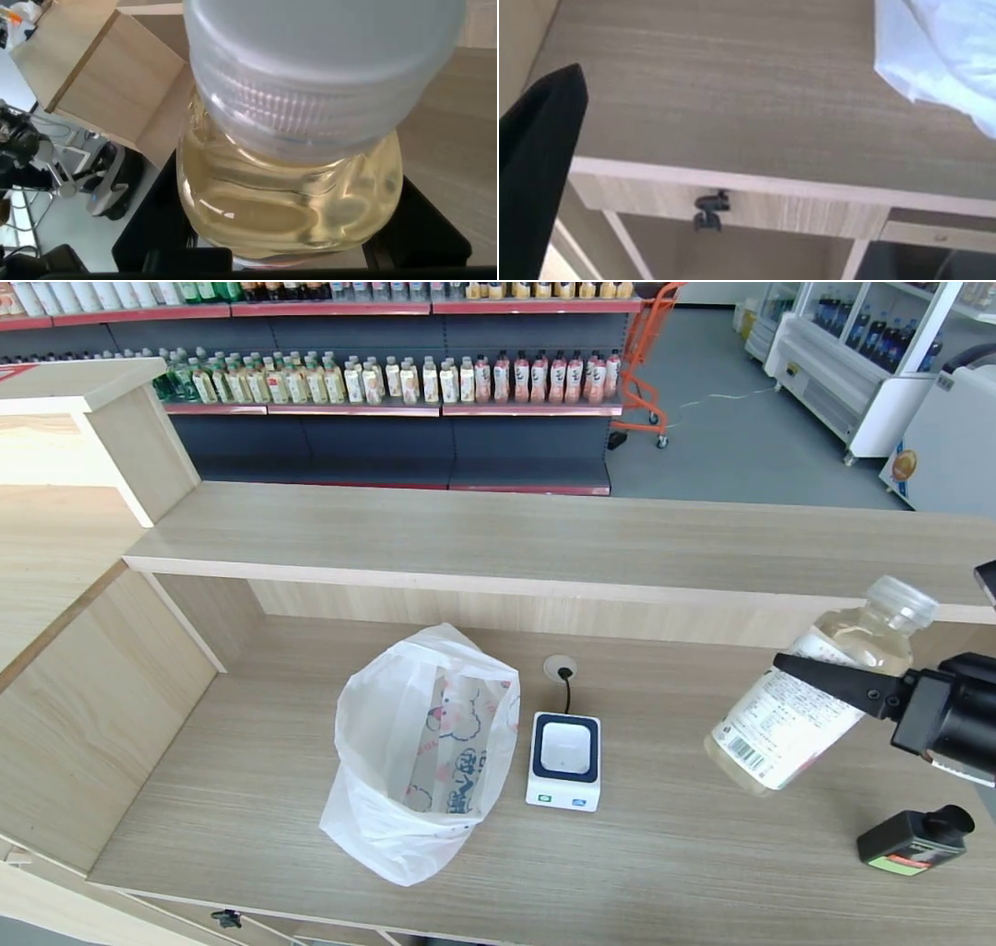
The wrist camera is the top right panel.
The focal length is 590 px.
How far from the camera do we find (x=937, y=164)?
0.451 m

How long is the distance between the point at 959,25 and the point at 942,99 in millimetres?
54

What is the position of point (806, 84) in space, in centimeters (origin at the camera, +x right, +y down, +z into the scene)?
(4.8, -4.4, 49.0)

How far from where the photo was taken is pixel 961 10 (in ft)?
1.374

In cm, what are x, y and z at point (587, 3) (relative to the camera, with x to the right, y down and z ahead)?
(-14.4, -12.4, 53.9)

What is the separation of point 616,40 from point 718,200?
0.536 ft

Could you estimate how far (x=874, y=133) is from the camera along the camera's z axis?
1.526ft

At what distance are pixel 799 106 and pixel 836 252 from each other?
1.323 feet

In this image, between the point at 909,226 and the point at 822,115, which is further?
the point at 909,226

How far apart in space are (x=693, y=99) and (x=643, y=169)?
69 millimetres

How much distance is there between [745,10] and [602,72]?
0.137m

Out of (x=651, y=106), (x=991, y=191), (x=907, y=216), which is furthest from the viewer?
(x=907, y=216)

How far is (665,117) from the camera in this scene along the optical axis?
1.562ft

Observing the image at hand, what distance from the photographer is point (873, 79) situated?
492 millimetres

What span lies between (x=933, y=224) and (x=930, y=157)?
9.6 cm

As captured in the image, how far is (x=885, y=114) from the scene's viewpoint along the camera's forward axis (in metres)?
0.475

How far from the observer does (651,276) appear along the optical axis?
0.842 m

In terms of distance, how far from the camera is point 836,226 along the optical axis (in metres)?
0.549

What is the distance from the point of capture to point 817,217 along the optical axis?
534 mm

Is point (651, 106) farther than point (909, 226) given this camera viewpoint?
No

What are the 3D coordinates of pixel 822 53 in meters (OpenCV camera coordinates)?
(0.063, -0.073, 0.507)

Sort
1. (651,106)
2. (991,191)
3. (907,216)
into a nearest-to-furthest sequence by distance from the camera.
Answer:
(991,191)
(651,106)
(907,216)
